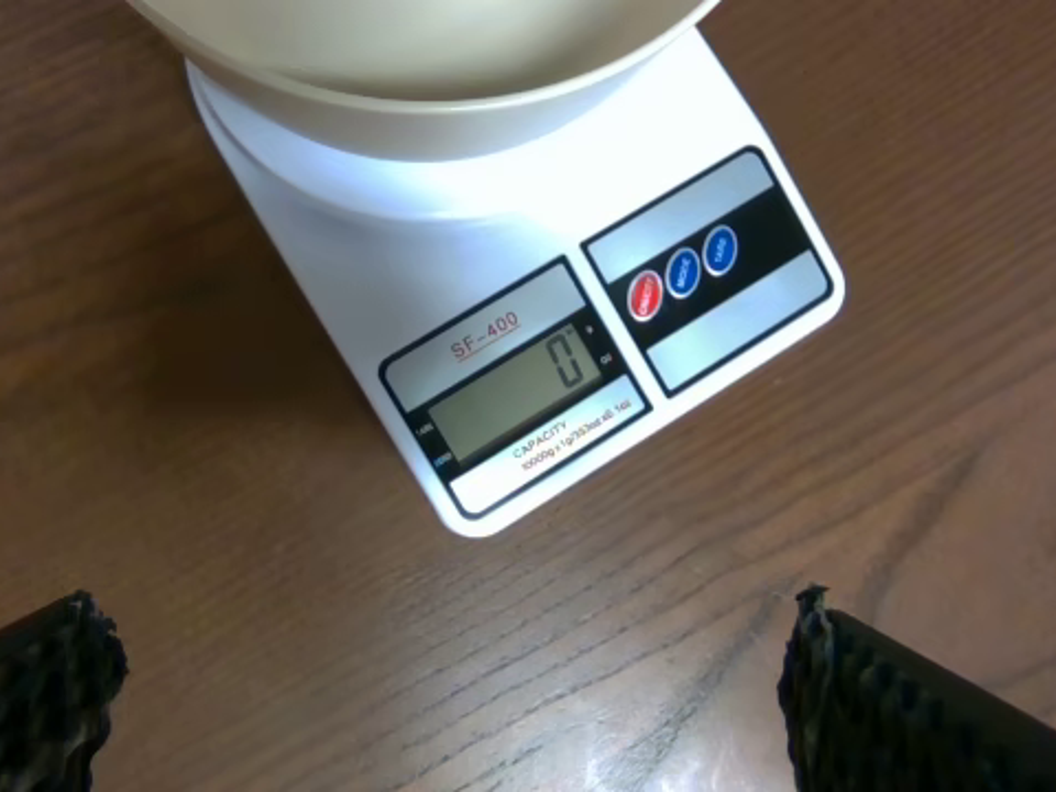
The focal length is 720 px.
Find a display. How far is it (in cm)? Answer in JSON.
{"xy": [551, 372], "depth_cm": 21.7}
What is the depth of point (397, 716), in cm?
22.1
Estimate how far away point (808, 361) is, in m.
0.241
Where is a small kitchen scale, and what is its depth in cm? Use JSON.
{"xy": [555, 282], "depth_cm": 21.7}
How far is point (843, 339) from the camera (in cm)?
24.2
